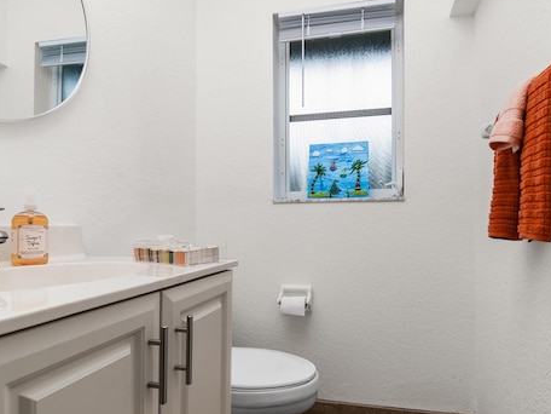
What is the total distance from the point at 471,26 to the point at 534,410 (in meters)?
1.51

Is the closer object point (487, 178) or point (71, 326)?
point (71, 326)

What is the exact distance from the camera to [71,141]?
1187 mm

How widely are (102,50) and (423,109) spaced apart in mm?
1296

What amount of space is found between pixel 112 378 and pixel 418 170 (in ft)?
4.68

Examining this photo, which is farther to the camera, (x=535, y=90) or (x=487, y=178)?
(x=487, y=178)

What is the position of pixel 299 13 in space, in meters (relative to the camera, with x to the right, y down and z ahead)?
(0.13, -0.96, 1.81)

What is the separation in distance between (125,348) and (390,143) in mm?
1501

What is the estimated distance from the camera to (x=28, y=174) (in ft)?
3.48

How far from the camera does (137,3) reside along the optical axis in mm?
1484

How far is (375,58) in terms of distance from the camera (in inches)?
70.2

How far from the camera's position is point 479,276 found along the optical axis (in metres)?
1.43

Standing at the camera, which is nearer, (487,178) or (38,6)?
(38,6)

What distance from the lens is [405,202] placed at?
5.19ft

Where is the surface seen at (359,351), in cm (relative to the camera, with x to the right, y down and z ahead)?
(39, 67, 161)

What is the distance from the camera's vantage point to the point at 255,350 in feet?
4.90

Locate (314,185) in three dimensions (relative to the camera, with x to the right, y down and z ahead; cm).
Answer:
(21, -11, 181)

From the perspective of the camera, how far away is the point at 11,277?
85 centimetres

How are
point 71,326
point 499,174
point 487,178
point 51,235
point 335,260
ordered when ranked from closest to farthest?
point 71,326
point 499,174
point 51,235
point 487,178
point 335,260

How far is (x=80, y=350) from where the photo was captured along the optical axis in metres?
0.48

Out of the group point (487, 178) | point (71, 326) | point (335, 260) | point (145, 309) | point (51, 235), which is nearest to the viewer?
point (71, 326)

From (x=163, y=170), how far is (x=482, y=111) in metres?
1.35

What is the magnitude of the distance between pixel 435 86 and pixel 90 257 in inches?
60.1
